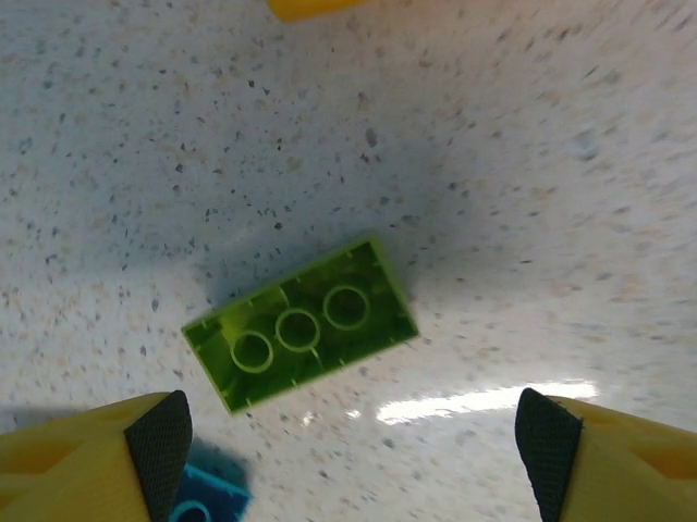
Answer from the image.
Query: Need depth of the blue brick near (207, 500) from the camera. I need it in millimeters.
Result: 149 mm
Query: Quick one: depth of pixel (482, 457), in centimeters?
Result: 14.7 cm
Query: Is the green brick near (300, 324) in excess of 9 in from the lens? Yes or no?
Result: no
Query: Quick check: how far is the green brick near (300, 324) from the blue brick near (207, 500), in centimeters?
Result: 7.8 cm
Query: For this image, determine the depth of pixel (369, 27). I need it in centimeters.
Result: 12.6 cm
